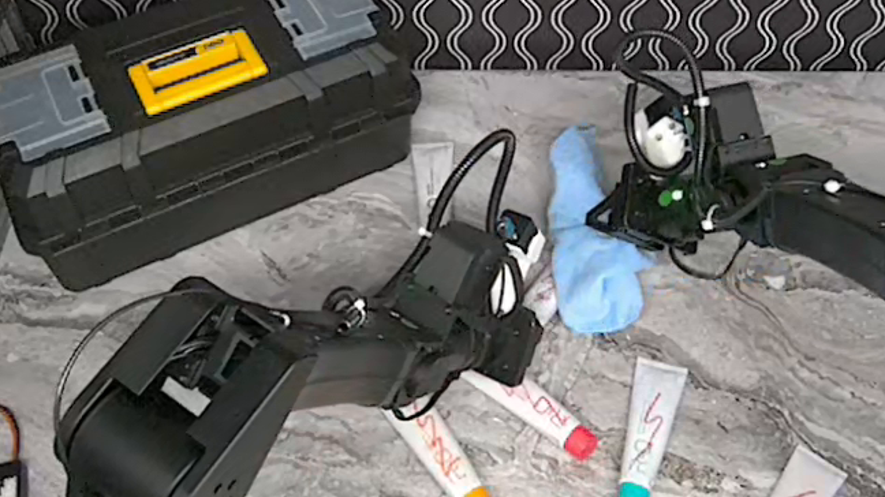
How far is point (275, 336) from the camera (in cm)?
55.8
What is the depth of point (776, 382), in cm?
97.7
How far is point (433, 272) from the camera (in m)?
0.804
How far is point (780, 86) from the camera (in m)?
1.225
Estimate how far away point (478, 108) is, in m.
1.199
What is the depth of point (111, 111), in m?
0.950
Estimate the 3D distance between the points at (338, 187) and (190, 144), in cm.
20.0
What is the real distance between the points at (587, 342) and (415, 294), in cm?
26.3
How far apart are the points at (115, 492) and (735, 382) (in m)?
0.629
